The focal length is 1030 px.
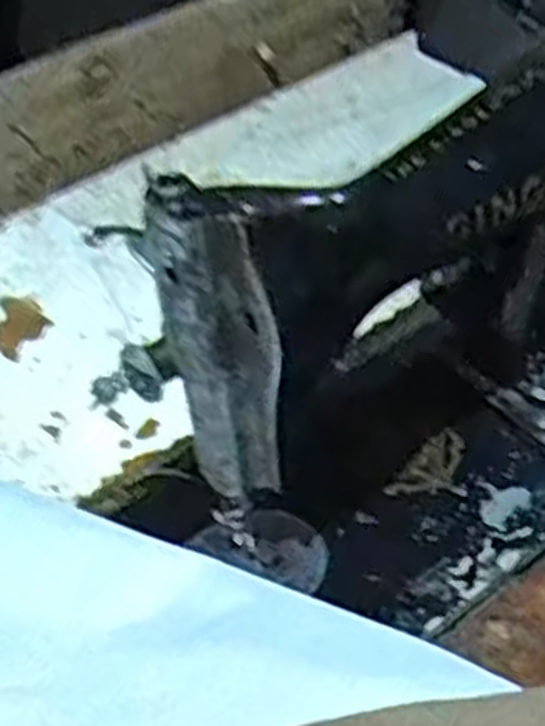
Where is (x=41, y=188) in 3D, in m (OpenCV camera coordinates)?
(-0.175, -0.130, 0.864)

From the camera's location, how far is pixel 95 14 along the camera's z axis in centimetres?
90.5

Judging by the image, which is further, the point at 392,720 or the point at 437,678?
the point at 437,678

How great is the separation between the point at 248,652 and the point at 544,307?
24.5 centimetres

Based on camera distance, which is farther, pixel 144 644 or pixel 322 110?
pixel 322 110

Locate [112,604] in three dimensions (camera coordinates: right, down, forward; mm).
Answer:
(-70, 106, 454)

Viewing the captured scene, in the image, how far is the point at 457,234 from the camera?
16.63 inches

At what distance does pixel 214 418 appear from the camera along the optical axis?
420 mm

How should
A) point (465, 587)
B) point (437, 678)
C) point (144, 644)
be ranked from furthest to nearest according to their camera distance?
point (465, 587), point (144, 644), point (437, 678)

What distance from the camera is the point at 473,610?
17.96 inches

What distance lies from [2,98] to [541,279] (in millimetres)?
461

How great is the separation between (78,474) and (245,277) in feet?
0.708

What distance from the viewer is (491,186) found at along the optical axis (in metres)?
0.429

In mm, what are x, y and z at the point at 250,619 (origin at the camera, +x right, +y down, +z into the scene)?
(-10, 105, 416)

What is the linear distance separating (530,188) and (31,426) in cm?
29.3

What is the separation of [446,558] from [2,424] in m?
0.252

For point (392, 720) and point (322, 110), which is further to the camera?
point (322, 110)

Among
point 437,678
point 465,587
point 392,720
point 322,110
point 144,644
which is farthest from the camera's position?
point 322,110

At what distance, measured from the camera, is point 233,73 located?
0.929 m

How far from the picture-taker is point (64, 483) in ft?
1.783

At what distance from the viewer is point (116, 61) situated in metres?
0.862

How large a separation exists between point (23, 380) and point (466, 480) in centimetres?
25.4

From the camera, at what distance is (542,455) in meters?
0.517
